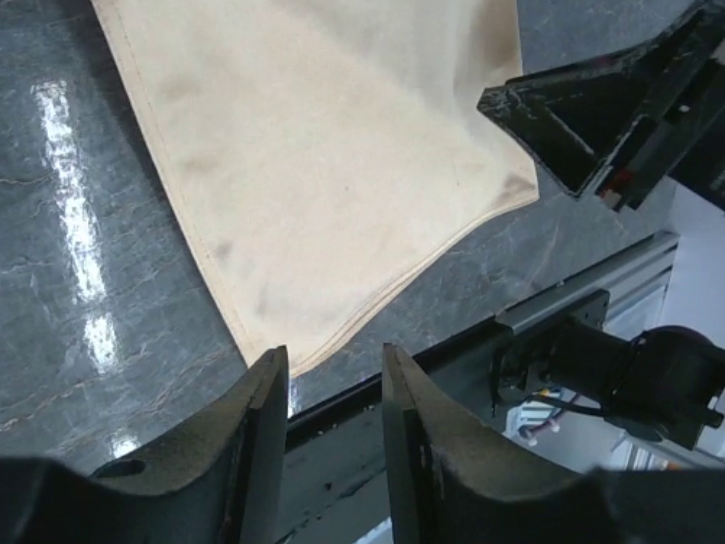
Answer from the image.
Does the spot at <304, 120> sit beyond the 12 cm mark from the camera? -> yes
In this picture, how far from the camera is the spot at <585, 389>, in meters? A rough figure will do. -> 0.51 m, roughly.
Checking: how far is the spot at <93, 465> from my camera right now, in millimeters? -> It's roughly 252 mm from the lens.
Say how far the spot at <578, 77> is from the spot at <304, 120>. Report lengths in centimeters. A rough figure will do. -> Around 13 cm, point to point.
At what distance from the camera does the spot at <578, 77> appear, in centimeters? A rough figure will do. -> 27 cm.
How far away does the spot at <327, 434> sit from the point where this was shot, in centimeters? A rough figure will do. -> Estimated at 36 cm.
